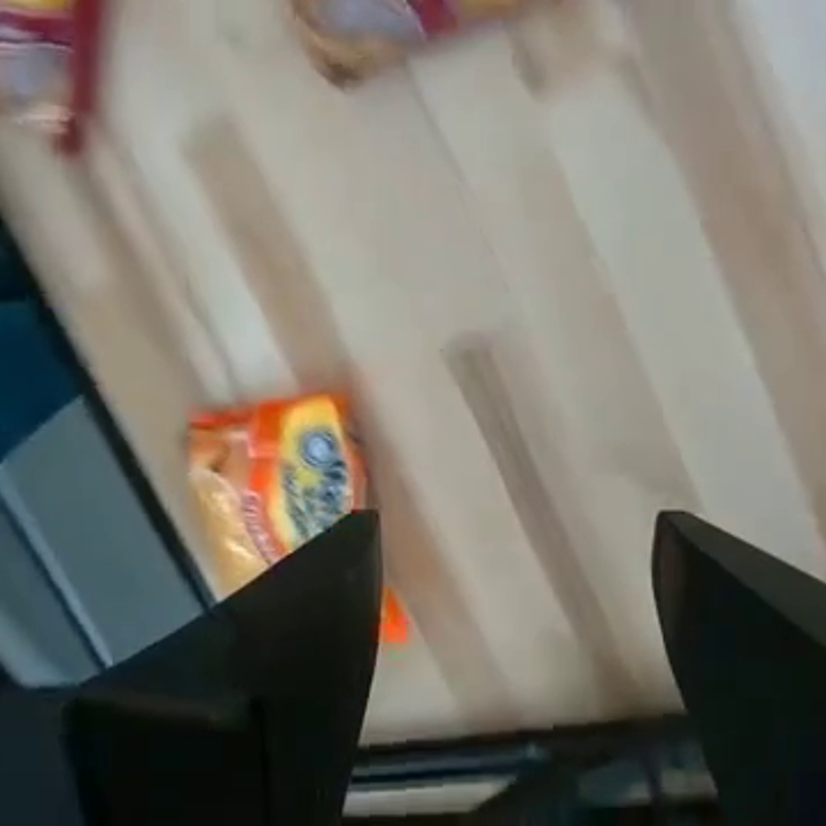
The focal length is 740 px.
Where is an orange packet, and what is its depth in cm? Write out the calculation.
Pixel: (276, 469)
Edges: (198, 508), (366, 472)
Size in the image = √((366 - 198)² + (508 - 472)²) = 172 px
Actual size ≈ 9.7 cm
Distance from the camera = focal length · actual size / size in the image = 740 · 9.7 / 172 = 41.7 cm
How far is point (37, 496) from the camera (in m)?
1.758
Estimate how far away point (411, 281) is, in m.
0.353
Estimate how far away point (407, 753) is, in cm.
44.8
